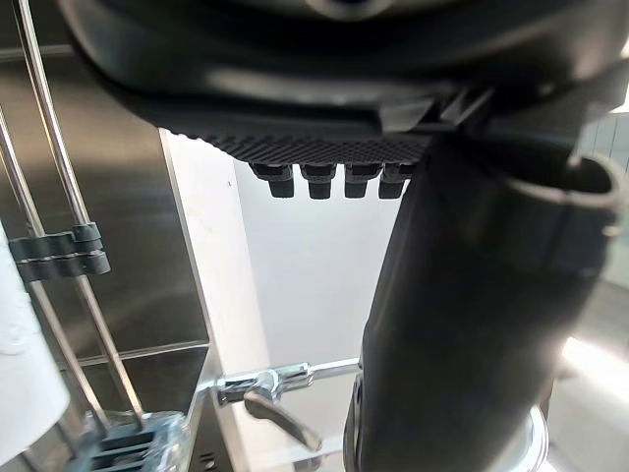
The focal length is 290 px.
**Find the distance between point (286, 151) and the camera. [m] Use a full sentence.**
Measured from the camera, point (286, 151) is 0.071 m away.

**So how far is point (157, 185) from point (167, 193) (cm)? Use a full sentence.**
The straight-line distance between point (157, 185) and point (167, 193) is 1.3 cm.

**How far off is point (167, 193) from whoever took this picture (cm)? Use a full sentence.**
The depth of point (167, 193) is 35.4 cm.

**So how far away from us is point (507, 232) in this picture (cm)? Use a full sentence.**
Point (507, 232) sits 4.8 cm from the camera.

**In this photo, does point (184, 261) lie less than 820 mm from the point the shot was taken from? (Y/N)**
Y

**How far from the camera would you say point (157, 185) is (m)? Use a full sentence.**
Measured from the camera, point (157, 185) is 0.347 m away.

